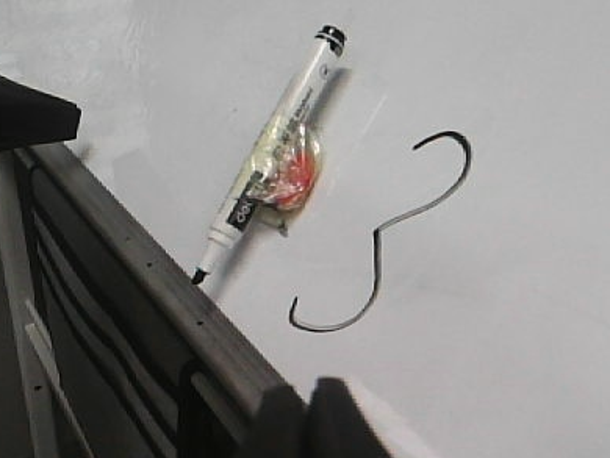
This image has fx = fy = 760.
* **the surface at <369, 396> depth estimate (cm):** 28
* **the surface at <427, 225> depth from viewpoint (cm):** 30
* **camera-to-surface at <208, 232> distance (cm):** 38
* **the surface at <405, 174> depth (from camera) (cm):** 32
